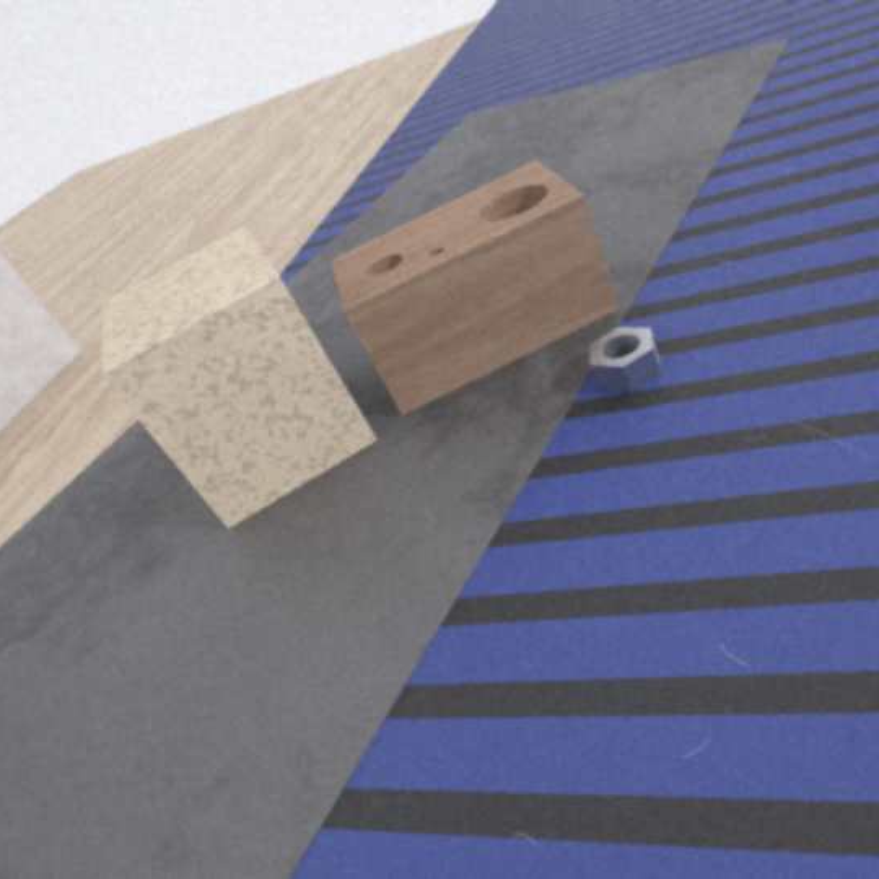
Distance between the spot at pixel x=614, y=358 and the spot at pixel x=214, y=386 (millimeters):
120
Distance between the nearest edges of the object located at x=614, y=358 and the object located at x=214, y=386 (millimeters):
77
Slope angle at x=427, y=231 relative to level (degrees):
0
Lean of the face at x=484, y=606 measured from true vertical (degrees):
90
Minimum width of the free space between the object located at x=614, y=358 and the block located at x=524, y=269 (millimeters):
27
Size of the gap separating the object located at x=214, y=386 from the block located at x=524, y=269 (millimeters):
12
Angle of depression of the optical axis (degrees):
33
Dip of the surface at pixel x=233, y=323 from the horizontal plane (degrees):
90
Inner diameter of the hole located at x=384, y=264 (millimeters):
13
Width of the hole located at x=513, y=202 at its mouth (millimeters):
24
